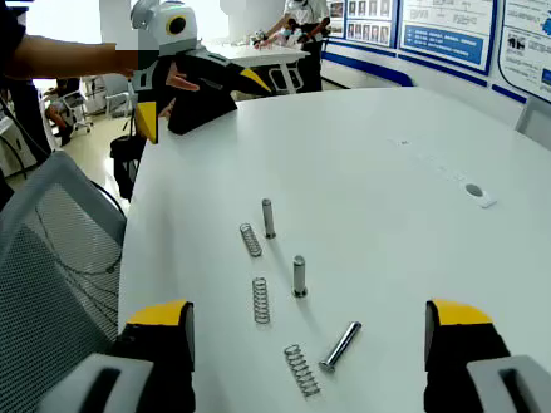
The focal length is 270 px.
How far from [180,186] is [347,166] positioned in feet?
1.032

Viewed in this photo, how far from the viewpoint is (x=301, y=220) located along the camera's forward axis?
1.240 feet

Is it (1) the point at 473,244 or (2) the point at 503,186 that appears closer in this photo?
(1) the point at 473,244

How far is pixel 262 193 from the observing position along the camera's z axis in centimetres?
43.2

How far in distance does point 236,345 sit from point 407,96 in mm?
1047

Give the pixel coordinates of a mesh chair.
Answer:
[43,270]

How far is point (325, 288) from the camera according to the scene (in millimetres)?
285

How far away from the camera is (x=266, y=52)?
7.094ft

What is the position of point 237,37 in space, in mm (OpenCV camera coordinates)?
(-736, -2852, 3840)

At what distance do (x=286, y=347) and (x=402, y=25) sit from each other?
3.144m

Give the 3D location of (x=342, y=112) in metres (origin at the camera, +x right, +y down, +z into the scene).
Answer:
(0.192, -0.276, 0.727)

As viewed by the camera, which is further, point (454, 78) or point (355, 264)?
point (454, 78)

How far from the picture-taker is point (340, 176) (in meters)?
0.461

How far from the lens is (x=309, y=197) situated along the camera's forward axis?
41.8 cm

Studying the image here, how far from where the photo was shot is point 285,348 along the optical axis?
233 mm

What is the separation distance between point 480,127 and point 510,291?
2.215ft

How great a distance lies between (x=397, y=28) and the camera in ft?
7.333

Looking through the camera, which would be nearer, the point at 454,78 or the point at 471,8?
the point at 471,8
